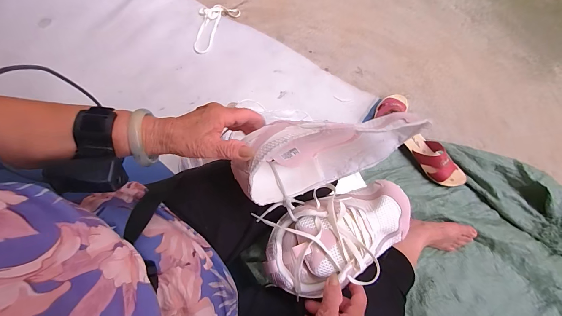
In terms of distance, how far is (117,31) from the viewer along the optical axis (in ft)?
3.451

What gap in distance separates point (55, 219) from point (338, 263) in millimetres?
310

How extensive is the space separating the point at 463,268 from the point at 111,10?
150.1 cm

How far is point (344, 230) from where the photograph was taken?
385mm

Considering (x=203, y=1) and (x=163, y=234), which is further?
(x=203, y=1)

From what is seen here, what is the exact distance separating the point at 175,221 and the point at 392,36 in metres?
1.020

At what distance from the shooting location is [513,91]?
933mm

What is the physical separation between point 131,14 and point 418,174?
1.194 m

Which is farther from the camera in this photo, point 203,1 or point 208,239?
point 203,1

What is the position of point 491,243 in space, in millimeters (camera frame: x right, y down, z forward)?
(566, 231, 738)

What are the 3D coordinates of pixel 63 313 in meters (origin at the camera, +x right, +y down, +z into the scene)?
(-0.139, 0.099, 0.174)

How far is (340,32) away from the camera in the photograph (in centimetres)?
101.7

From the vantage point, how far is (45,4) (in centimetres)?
108.9

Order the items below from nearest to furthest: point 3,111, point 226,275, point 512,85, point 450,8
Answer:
point 3,111 → point 226,275 → point 512,85 → point 450,8

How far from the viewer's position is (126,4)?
3.506 ft

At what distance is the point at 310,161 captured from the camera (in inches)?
16.26

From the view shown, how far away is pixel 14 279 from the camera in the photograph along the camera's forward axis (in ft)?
0.526

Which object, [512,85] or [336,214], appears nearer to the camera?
[336,214]

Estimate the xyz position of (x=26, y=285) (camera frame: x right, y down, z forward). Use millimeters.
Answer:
(-153, 77, 164)

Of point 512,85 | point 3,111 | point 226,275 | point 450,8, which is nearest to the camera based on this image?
point 3,111

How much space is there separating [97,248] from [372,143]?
0.327 m

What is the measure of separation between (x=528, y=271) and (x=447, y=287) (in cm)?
22.1

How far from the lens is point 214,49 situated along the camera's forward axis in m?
0.997
